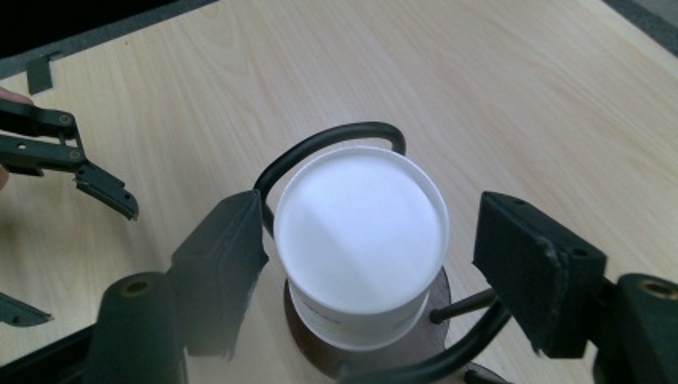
Could you figure out which of the spot at pixel [411, 332] and the spot at pixel [312, 176] is farther away?
a: the spot at pixel [312, 176]
b: the spot at pixel [411, 332]
b
Estimate depth: the spot at pixel [117, 141].
a: 1302 millimetres
b: 2726 millimetres
c: 622 millimetres
d: 297 millimetres
d
Measure how far the spot at pixel [312, 176] and the spot at pixel [277, 336] are from each other.
a: 147 millimetres
b: 48 millimetres
c: 259 millimetres
d: 84 millimetres
a
the depth at the spot at pixel [566, 316]?
a: 41 millimetres
b: 68 millimetres
b
How far into the scene is the spot at pixel [474, 63], counting from the camera?
a: 159 millimetres
b: 312 millimetres
b
What is the distance between the camera and the spot at pixel [398, 69]?
a: 151 millimetres
b: 655 millimetres
c: 314 millimetres
c
distance camera the spot at pixel [277, 336]
a: 226 millimetres
b: 1068 millimetres
c: 104 millimetres
d: 491 millimetres
a
Find the real distance, not the image one, between the spot at pixel [474, 63] and the spot at pixel [398, 69].
a: 37 millimetres
b: 68 millimetres
b
